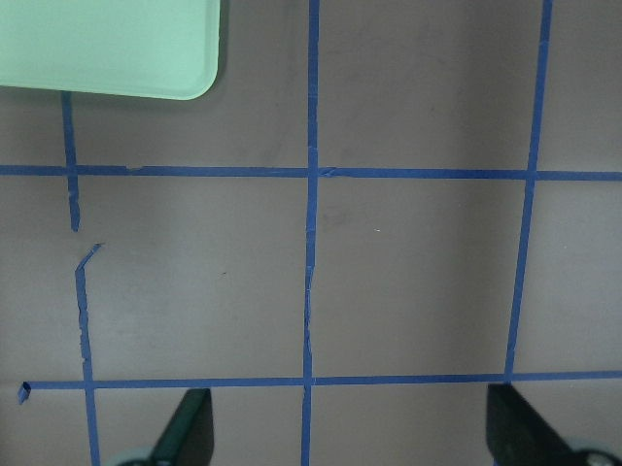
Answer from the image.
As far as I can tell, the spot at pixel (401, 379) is 52.1 centimetres from the camera.
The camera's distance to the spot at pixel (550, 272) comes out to 50.7 centimetres.
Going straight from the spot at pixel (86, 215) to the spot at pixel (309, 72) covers 26.9 centimetres.
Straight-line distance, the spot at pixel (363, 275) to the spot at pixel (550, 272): 21.2 centimetres.
